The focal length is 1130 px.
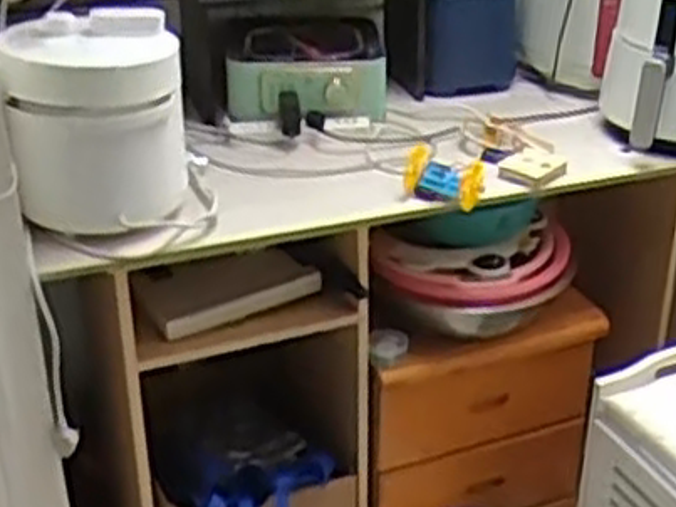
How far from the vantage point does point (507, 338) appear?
68.23 inches

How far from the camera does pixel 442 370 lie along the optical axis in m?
1.73

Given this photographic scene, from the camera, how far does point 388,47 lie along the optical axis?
1.89m

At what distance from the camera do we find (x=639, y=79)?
1.71 m

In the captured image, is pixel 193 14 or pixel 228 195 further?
pixel 193 14

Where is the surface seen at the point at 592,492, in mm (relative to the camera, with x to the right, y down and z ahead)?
(401, 376, 1746)

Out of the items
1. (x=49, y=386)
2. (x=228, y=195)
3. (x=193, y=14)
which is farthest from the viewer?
(x=193, y=14)

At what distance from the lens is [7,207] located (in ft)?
4.37

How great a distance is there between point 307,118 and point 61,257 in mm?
491

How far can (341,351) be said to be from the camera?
1.68 metres

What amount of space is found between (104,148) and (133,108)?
0.06 meters

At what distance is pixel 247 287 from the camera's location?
5.518 ft

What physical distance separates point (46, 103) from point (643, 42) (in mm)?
871

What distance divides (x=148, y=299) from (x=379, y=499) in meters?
0.53

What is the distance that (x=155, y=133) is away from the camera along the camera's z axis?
59.31 inches

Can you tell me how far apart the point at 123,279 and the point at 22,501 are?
351mm

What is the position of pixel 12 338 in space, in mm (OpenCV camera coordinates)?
(-401, 105, 1432)

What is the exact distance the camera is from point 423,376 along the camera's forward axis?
1.75 metres

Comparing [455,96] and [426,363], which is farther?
[455,96]

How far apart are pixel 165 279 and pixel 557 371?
644 mm

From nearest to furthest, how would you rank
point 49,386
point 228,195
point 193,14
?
point 49,386 < point 228,195 < point 193,14

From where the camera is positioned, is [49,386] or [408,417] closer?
[49,386]

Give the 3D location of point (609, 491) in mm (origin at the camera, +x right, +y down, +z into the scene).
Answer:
(419, 367, 1711)
